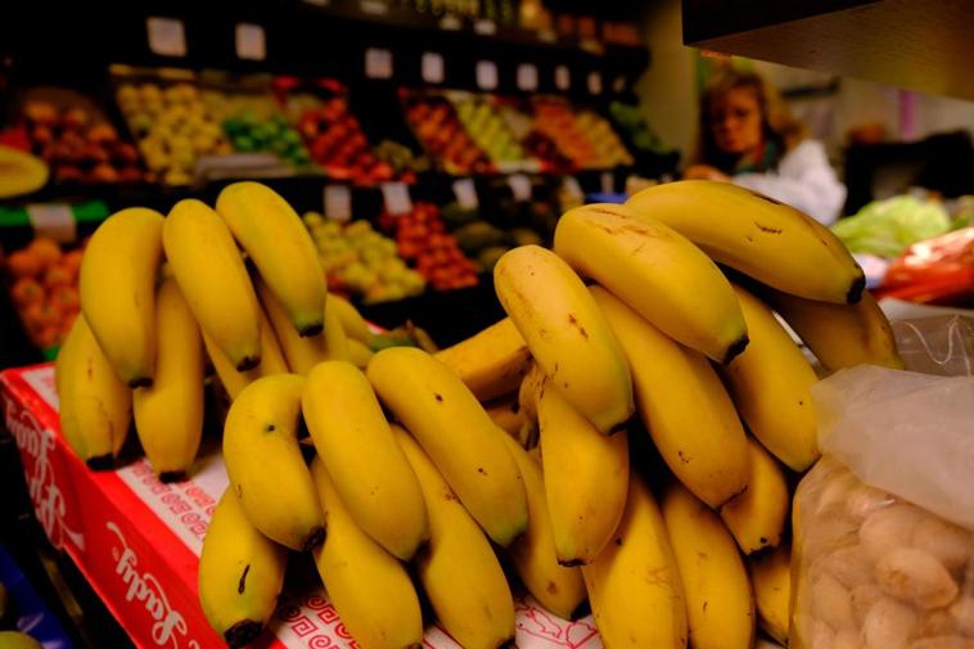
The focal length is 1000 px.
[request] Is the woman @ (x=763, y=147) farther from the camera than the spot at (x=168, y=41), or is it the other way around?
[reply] The woman @ (x=763, y=147)
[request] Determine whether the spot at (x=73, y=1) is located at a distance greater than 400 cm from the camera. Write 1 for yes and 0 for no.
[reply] 0
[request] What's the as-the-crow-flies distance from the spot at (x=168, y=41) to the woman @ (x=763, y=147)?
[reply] Approx. 180.9 cm
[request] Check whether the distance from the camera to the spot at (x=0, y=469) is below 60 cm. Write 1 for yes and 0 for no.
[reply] 0
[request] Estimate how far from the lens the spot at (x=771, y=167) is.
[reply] Approx. 321.3 cm
